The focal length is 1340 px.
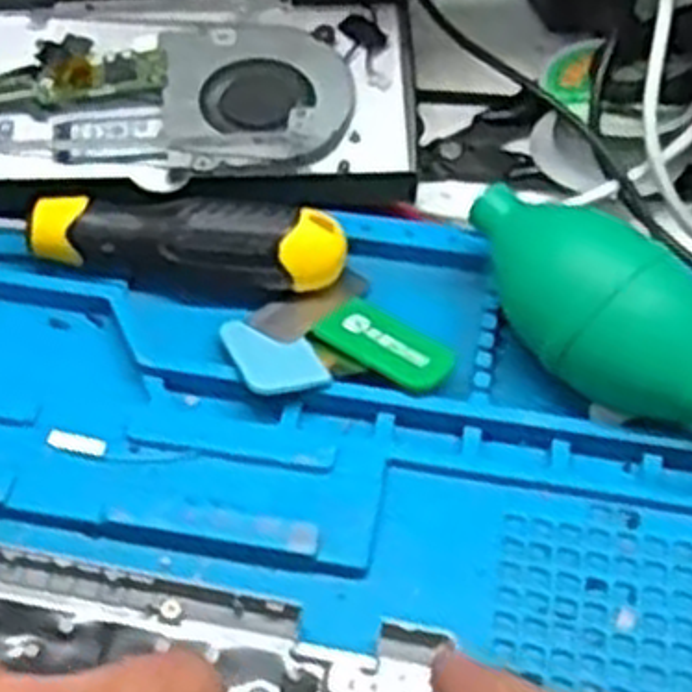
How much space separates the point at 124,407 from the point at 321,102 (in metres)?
0.140

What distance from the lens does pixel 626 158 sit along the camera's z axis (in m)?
0.453

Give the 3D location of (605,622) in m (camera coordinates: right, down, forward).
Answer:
(0.074, 0.079, 0.392)

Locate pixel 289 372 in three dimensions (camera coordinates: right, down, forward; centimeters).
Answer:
(-1.8, 0.8, 42.4)

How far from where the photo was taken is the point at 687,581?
401mm

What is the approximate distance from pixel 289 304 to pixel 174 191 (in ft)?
0.191

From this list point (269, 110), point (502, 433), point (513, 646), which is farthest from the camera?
point (269, 110)

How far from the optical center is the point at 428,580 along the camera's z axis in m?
0.393

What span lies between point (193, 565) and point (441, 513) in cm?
7.6

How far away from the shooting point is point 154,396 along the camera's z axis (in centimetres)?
43.0

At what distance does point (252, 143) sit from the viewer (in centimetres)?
46.6

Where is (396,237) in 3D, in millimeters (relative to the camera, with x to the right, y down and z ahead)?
(17, -38, 469)

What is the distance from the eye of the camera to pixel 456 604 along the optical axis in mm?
390

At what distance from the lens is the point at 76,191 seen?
452 mm

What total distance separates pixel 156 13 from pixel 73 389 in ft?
0.543

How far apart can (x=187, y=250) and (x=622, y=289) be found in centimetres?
13.9

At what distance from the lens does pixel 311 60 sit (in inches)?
19.69

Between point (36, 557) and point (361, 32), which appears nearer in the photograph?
point (36, 557)

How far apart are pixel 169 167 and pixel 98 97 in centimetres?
4.4

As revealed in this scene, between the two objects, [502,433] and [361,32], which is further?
[361,32]

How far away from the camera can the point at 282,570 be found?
0.392m

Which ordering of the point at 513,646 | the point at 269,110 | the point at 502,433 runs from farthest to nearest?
1. the point at 269,110
2. the point at 502,433
3. the point at 513,646
